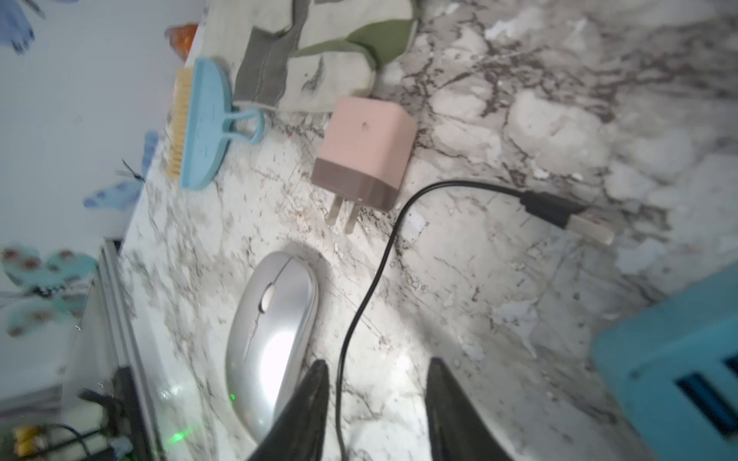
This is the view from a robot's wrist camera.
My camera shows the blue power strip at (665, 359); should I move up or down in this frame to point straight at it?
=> up
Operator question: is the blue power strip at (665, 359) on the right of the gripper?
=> Yes
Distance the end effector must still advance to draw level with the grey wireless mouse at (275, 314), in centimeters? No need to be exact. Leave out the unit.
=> 5
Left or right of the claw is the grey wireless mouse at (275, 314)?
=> left
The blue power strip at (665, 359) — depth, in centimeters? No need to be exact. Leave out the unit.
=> 6
